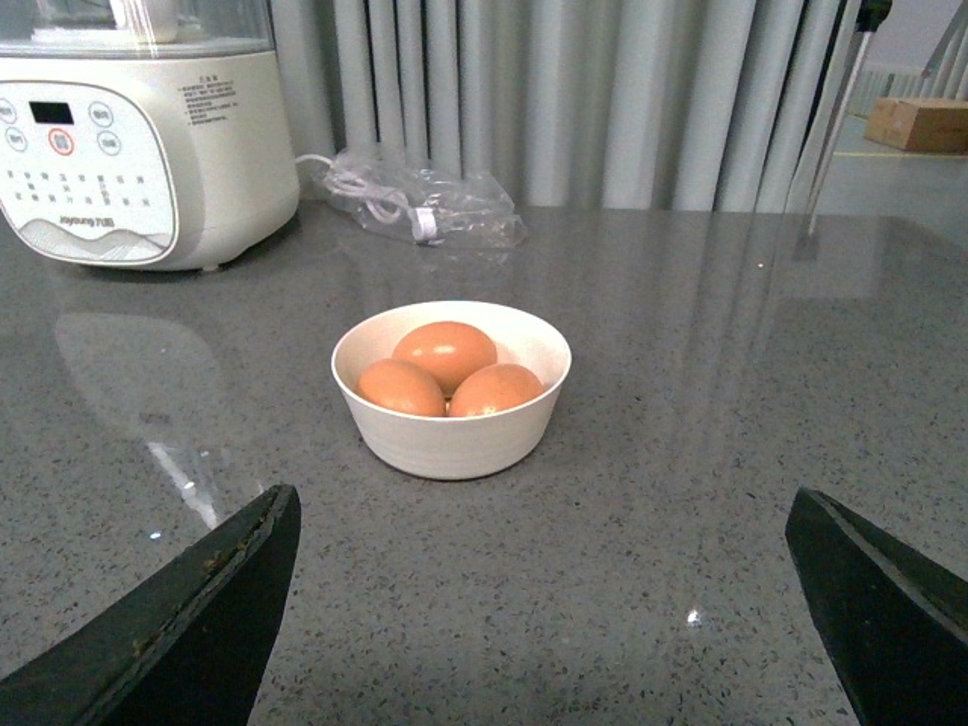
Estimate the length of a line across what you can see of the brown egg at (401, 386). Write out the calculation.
True size ≈ 4.2 cm
Edges: (359, 378), (442, 394)
Size in pixels = √((442 − 359)² + (394 − 378)²) = 85 px
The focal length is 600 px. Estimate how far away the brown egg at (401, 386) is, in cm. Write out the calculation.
Depth = focal length × true size ÷ size in pixels = 600 × 4.2 ÷ 85 = 29.6 cm
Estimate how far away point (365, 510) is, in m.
0.275
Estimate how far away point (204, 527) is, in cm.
26.6
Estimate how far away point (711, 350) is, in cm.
40.9
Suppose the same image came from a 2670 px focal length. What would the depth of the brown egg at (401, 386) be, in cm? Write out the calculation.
Depth = focal length × true size ÷ size in pixels = 2670 × 4.2 ÷ 85 = 131.9 cm
